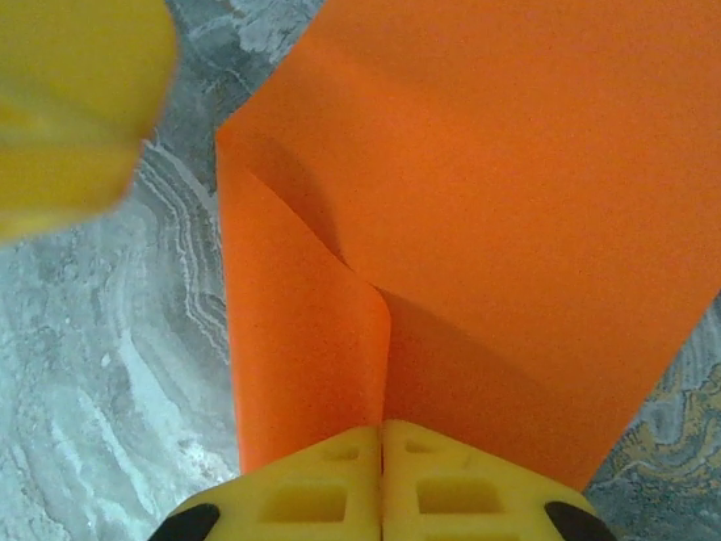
Prompt: Of the surface at <577, 504> and the surface at <26, 486>, which has the smaller depth?
Response: surface at <577, 504>

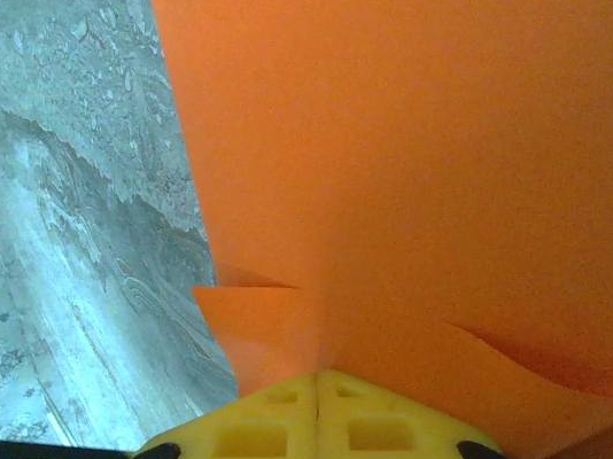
Prompt: Of the surface at <288, 109> and the surface at <227, 352>, which has the smaller depth?
Response: surface at <288, 109>

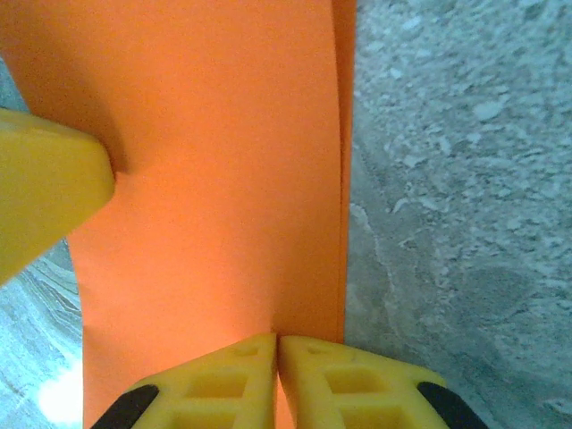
Prompt: Of the surface at <258, 290> and the surface at <36, 330>, which has the smaller depth?
Response: surface at <258, 290>

